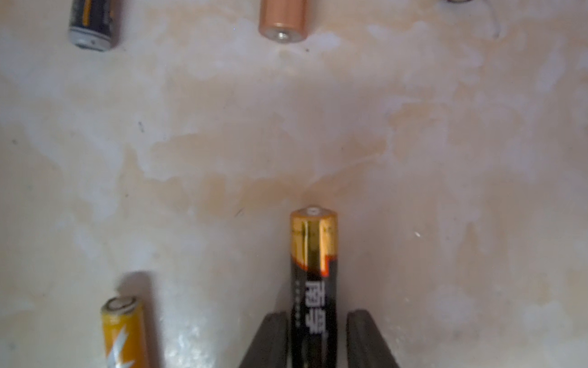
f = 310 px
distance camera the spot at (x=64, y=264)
Approx. 10.0cm
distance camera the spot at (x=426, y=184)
Approx. 9.9cm
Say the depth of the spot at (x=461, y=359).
Approx. 10.6cm
